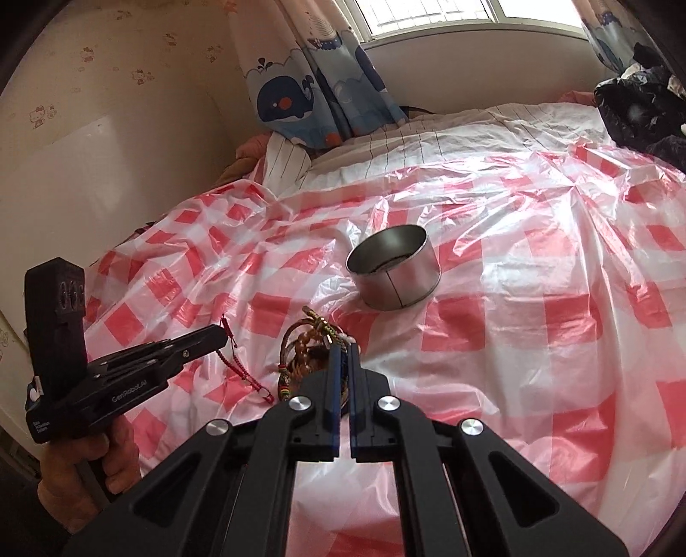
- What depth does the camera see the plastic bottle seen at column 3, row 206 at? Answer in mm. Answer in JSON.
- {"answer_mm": null}
- Locate the round metal tin and estimate the distance from the camera (mm). Answer in JSON.
- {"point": [393, 268], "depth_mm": 248}
- If you measured straight from the point at column 205, row 147 to the point at column 224, row 411 with a ruler, what would you get? Answer in mm. Answer in JSON.
- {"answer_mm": 1221}
- Find the depth of the point at column 371, row 406. Answer in mm. Answer in JSON.
- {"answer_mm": 78}
